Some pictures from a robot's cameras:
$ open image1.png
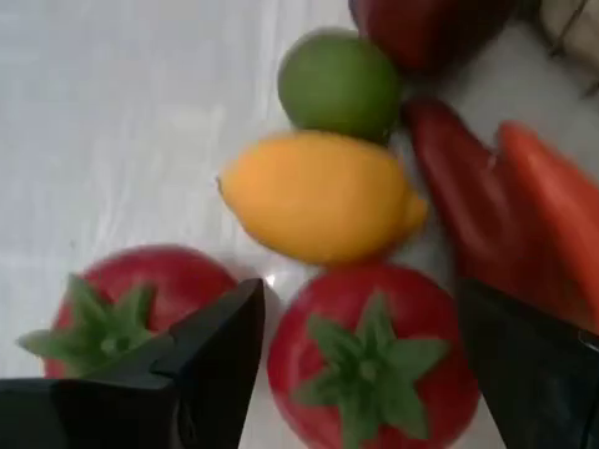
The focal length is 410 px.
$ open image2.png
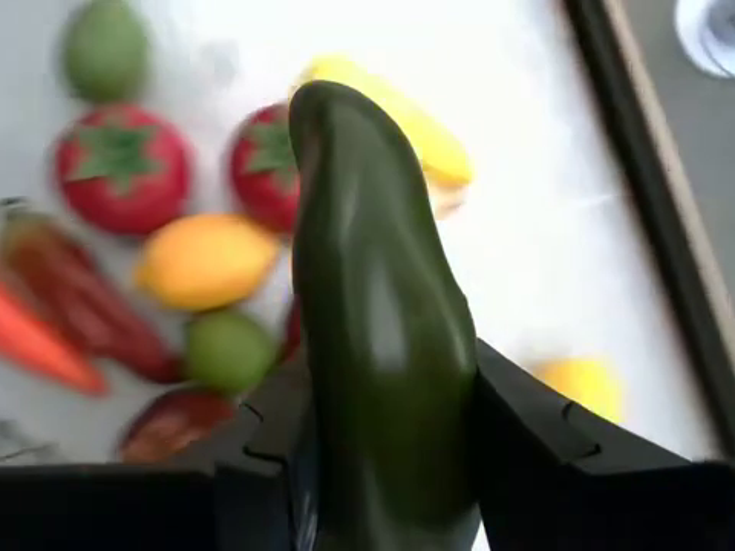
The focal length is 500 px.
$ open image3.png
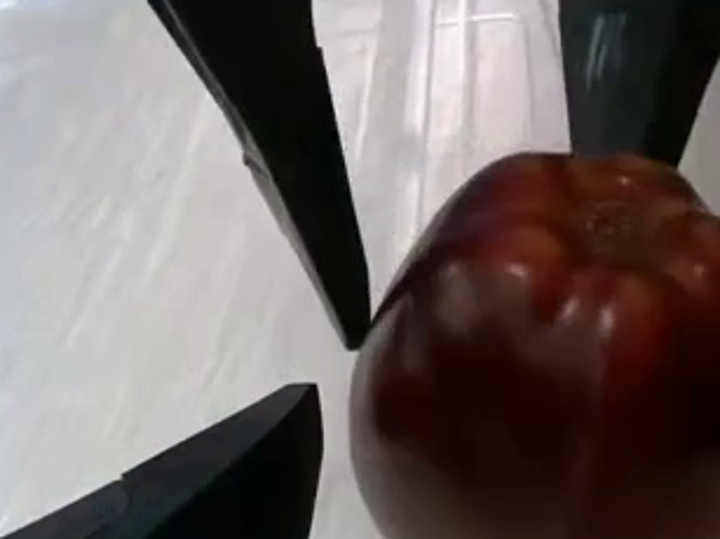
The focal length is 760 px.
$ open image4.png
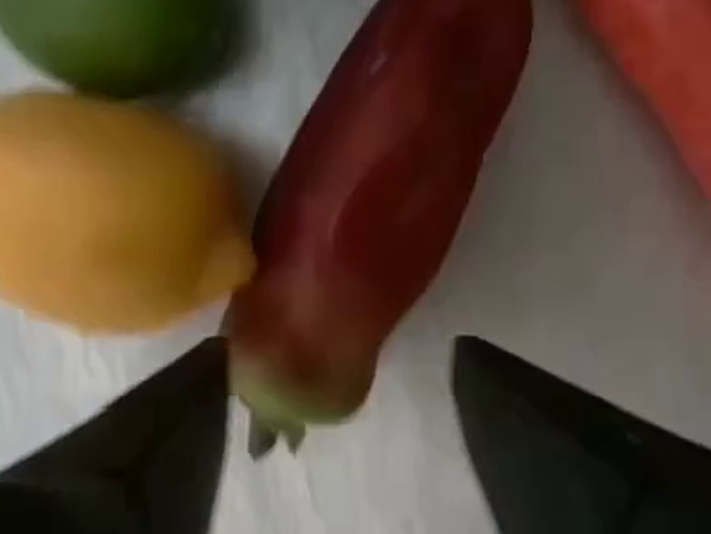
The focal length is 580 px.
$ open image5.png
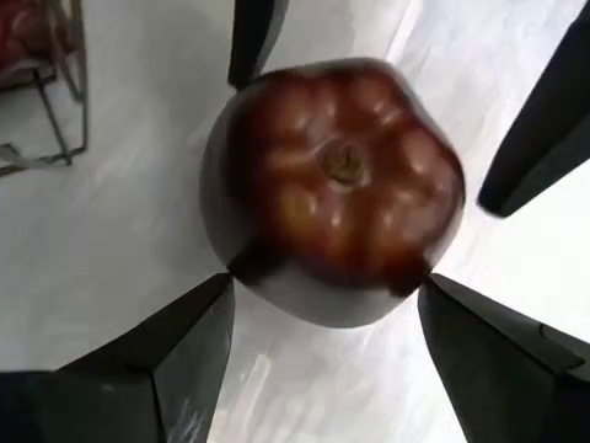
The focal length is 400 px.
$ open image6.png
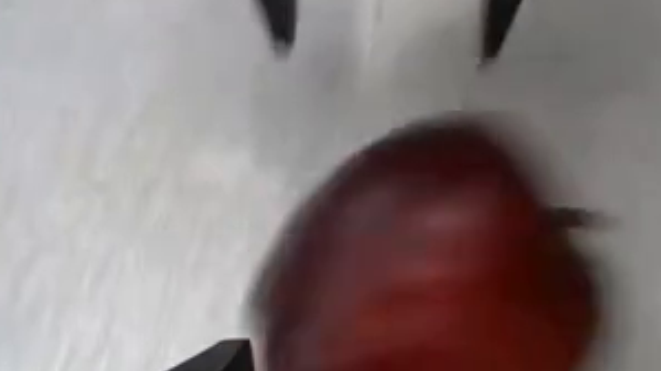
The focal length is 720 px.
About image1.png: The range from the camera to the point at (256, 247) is 19.0 cm.
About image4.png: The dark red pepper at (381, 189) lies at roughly 11.6 cm from the camera.
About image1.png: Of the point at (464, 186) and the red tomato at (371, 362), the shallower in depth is the red tomato at (371, 362).
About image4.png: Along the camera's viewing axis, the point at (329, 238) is 11.5 cm out.
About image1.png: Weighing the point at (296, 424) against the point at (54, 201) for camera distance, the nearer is the point at (296, 424).
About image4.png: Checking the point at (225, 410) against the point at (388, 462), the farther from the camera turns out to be the point at (388, 462).
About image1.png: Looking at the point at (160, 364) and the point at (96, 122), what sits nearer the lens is the point at (160, 364).
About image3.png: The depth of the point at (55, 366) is 21.1 cm.
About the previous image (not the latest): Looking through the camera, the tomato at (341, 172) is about 8.0 cm away.
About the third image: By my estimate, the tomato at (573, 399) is 9.1 cm from the camera.
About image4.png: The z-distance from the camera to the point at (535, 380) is 8.9 cm.
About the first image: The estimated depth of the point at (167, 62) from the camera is 21.4 cm.
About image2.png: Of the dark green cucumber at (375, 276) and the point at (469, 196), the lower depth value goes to the dark green cucumber at (375, 276).
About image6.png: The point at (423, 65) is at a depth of 23.0 cm.
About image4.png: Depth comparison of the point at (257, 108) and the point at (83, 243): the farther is the point at (257, 108).
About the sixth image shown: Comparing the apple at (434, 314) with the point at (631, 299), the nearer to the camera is the apple at (434, 314).
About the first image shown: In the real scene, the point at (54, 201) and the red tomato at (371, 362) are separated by 17.5 cm, point to point.
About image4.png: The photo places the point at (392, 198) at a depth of 11.7 cm.
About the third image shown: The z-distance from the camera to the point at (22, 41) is 32.1 cm.
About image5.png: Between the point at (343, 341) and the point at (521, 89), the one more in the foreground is the point at (343, 341).
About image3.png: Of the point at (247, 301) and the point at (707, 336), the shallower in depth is the point at (707, 336).
